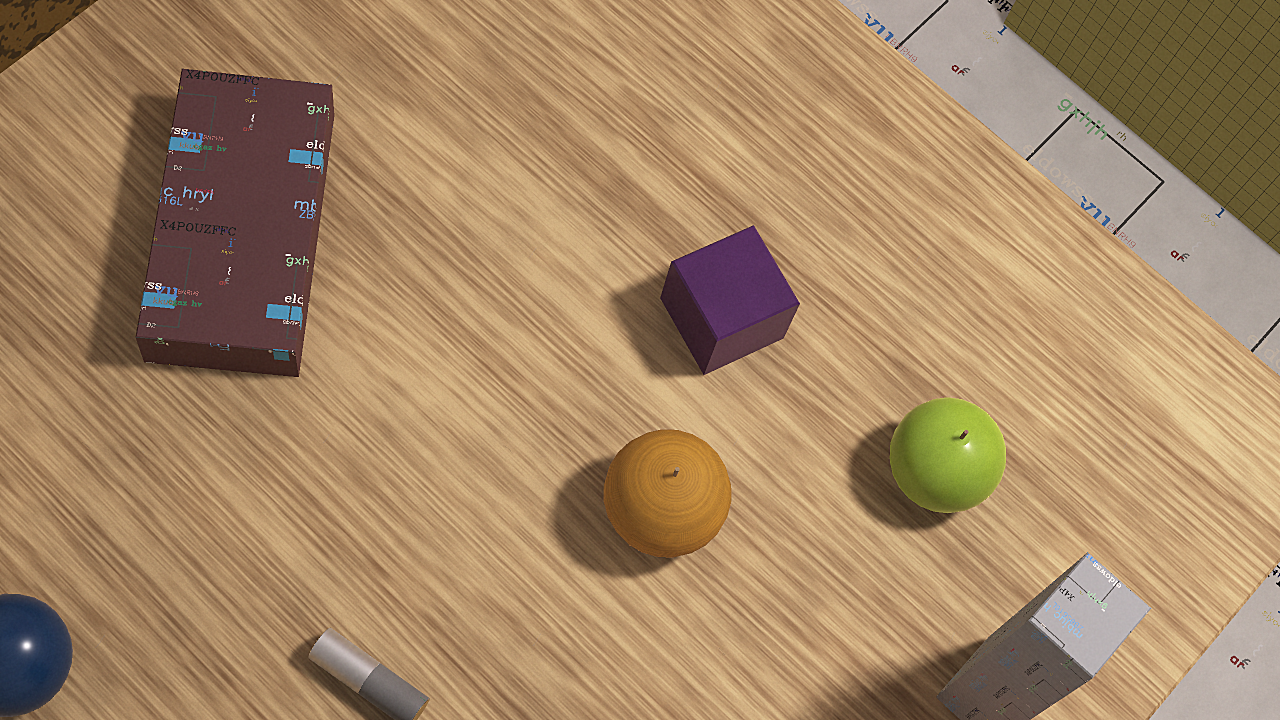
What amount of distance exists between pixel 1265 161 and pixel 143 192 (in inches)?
56.83

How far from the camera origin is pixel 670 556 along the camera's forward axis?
3.649 ft

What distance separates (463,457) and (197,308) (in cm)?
17.9

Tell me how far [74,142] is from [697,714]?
523 millimetres

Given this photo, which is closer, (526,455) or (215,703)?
(215,703)

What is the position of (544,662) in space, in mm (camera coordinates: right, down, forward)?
(-55, 175, 1112)

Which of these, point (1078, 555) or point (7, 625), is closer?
point (7, 625)

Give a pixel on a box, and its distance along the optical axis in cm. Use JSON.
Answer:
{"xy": [237, 224], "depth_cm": 114.8}

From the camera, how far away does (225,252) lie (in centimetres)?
114.0

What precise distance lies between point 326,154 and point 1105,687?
57.5 cm

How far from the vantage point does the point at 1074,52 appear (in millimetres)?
2316

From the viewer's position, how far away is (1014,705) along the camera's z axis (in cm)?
105.1

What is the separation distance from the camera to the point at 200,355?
113.6 cm

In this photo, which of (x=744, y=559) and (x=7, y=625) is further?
(x=744, y=559)

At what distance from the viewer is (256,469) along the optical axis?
1136 mm

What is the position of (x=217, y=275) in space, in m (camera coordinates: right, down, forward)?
(-0.249, -0.050, 1.134)

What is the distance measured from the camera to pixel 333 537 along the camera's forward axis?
1.13 meters

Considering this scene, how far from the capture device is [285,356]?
1.13 meters

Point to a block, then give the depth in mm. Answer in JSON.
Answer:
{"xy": [728, 299], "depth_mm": 1147}
